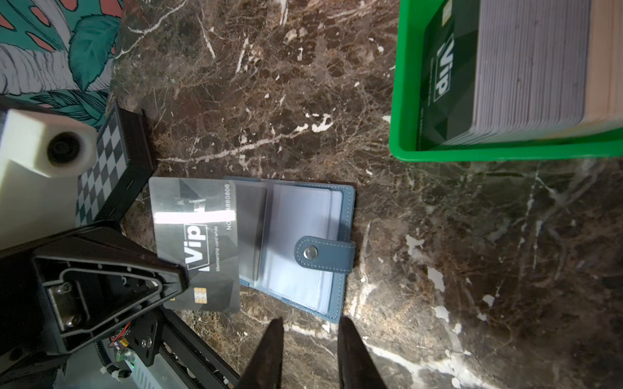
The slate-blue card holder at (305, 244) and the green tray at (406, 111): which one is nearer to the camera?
green tray
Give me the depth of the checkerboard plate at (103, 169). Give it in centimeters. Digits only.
36.5
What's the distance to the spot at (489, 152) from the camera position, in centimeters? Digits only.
10.6
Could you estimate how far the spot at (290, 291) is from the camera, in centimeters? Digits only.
19.3
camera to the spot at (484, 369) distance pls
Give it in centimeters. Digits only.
12.8
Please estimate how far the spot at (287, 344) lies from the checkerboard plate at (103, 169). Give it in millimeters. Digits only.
400
